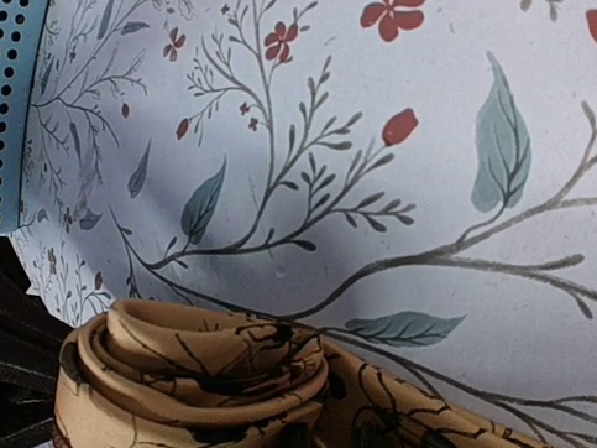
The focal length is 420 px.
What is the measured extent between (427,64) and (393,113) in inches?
0.53

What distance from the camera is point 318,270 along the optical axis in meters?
0.11

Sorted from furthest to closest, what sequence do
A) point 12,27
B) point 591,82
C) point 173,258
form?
point 12,27 → point 173,258 → point 591,82

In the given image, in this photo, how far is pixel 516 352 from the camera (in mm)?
74

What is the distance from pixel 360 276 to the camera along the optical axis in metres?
0.10

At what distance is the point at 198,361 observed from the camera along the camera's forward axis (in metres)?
0.08

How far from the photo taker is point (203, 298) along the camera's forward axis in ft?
0.45

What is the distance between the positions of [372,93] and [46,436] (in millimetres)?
138

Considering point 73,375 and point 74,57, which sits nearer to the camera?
point 73,375

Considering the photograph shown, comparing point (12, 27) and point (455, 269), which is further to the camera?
point (12, 27)

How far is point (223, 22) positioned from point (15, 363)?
12.0 centimetres

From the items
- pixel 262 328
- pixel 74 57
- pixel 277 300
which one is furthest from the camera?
pixel 74 57

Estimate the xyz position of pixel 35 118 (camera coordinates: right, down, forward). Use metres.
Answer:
(-0.206, -0.081, 0.279)

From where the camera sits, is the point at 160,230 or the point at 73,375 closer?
the point at 73,375

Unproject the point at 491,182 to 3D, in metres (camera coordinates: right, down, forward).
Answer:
(0.038, -0.008, 0.077)

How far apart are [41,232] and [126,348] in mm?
241

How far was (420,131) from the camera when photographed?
0.09 meters

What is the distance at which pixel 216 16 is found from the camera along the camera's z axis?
0.430ft

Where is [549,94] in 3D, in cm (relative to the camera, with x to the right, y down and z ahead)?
(4.8, -2.5, 6.8)

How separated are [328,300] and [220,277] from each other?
4.2 cm

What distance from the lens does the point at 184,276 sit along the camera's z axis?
144mm

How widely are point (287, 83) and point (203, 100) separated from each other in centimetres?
3.8

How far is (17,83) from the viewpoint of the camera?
27.9cm
